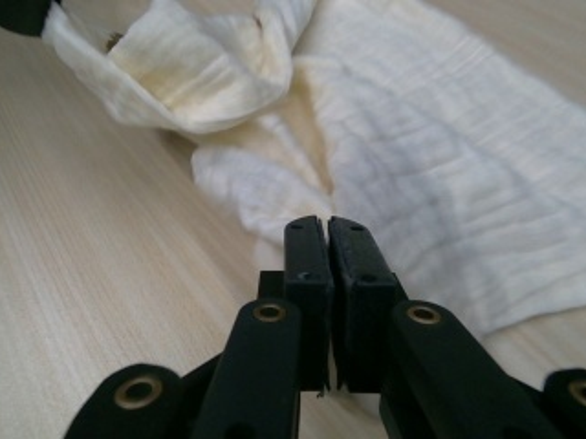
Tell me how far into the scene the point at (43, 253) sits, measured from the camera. 16.0 centimetres
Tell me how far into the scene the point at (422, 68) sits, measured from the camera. 21.4 centimetres
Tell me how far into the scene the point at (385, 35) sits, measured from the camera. 23.0 centimetres
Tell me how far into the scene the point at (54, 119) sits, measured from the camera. 20.0 centimetres
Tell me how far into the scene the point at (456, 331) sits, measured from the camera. 6.4 centimetres
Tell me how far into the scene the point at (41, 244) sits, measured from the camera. 16.2 centimetres
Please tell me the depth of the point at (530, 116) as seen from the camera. 19.4 centimetres
